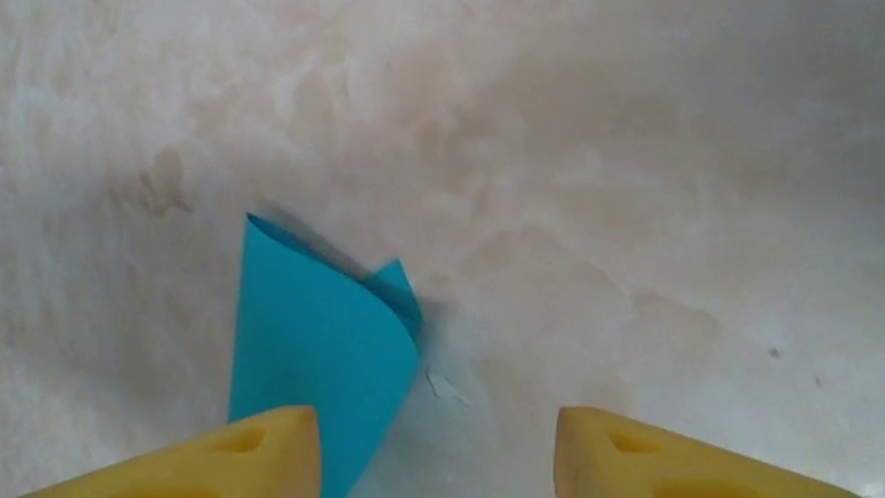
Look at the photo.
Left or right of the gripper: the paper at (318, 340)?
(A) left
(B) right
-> (A)
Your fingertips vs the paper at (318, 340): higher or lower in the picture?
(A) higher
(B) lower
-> (B)
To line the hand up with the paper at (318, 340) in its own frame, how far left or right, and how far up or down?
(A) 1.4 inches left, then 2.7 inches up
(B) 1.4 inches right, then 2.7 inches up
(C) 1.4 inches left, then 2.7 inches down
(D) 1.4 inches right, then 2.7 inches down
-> (C)
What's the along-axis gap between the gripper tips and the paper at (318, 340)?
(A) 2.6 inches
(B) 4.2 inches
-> (B)
